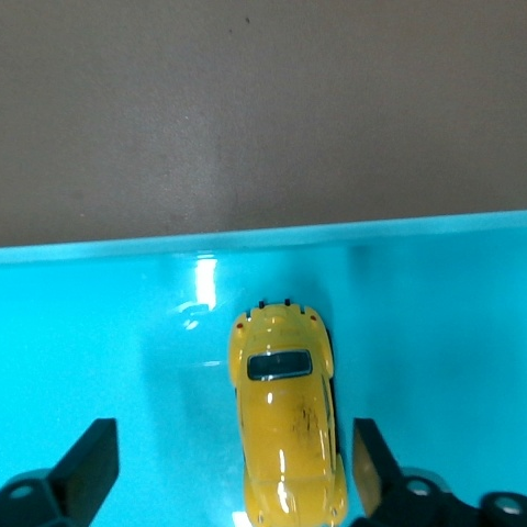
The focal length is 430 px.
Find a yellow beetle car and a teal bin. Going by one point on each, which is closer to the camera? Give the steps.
Yellow beetle car: at (282, 367), depth ≈ 16.1 cm
Teal bin: at (468, 323), depth ≈ 19.3 cm
Compare the depths: 16.1 < 19.3
Closer to the camera: yellow beetle car
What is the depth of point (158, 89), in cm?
19.6
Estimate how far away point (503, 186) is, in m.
0.190
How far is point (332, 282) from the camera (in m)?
0.194
